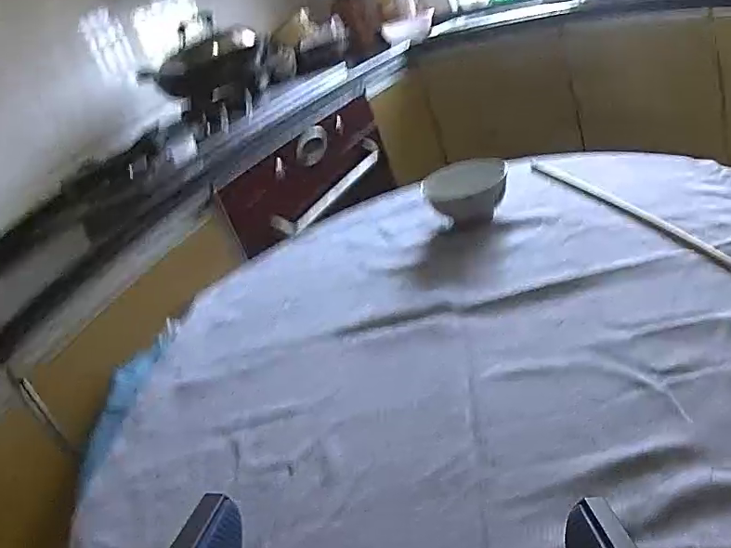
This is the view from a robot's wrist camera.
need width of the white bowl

~10.2 centimetres

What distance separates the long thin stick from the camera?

~48.9 centimetres

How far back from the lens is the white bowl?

~75.0 centimetres

